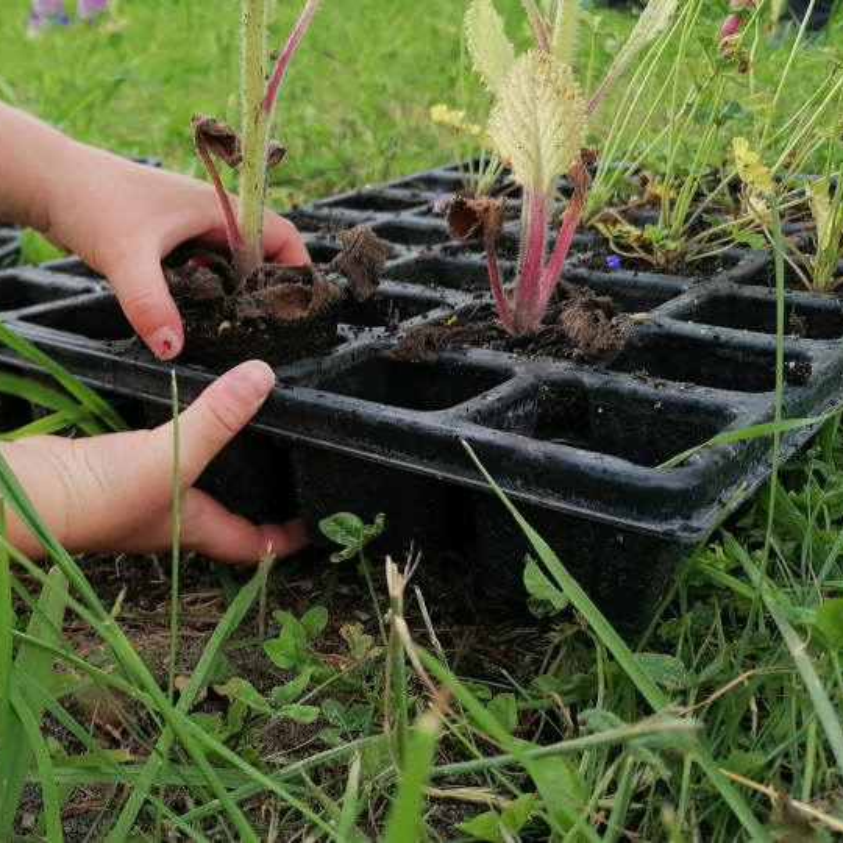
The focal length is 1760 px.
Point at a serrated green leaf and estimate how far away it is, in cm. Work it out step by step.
Position in the image: (537, 120)
Opposite edges: (536, 189), (539, 50)
Size in pixels = sqrt((539 - 536)**2 + (189 - 50)**2) = 139 px
Actual size ~ 3.4 cm
Depth = focal length * actual size / size in pixels = 1760 * 3.4 / 139 = 43.1 cm
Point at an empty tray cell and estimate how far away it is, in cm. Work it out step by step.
Position in the image: (609, 419)
Opposite edges: (478, 416), (725, 428)
Size in pixels = sqrt((725 - 478)**2 + (428 - 416)**2) = 247 px
Actual size ~ 6.1 cm
Depth = focal length * actual size / size in pixels = 1760 * 6.1 / 247 = 43.5 cm
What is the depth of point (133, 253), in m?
0.48
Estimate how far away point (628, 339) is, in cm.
45.6
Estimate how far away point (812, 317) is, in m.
0.49
